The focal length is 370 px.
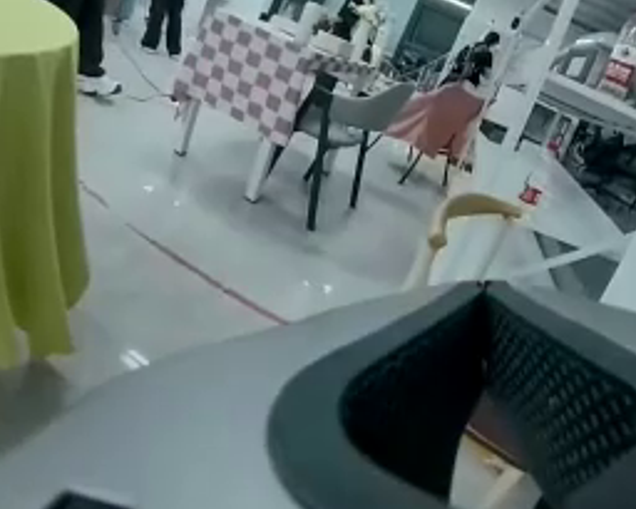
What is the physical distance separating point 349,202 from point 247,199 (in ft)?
2.027

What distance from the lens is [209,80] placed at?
69.67 inches

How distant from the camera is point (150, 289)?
1.274m

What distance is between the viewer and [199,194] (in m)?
1.808

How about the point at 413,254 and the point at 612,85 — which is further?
the point at 413,254

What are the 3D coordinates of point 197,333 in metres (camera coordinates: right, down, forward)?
(-0.344, 0.233, 1.200)

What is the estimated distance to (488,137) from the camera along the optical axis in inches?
76.32

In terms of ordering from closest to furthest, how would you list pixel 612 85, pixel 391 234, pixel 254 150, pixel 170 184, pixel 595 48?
pixel 612 85
pixel 595 48
pixel 170 184
pixel 391 234
pixel 254 150

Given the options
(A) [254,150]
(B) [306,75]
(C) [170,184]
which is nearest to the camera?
(B) [306,75]

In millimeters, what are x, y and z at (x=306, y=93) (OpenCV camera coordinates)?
(-81, -685, 1600)

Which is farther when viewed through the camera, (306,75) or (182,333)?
(306,75)

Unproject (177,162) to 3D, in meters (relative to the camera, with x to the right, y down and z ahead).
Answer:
(-0.720, -0.416, 1.972)

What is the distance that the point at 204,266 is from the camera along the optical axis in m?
1.445

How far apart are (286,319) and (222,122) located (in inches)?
69.75

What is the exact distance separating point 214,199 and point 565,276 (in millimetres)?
1656

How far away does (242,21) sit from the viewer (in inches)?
62.65

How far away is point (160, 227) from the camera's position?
1532mm

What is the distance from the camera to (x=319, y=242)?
1.801 meters

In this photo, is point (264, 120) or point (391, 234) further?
point (391, 234)

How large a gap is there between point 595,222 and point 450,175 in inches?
82.16

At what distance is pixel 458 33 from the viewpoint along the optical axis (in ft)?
12.013

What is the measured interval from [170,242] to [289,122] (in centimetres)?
66.9

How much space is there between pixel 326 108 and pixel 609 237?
124.6 cm
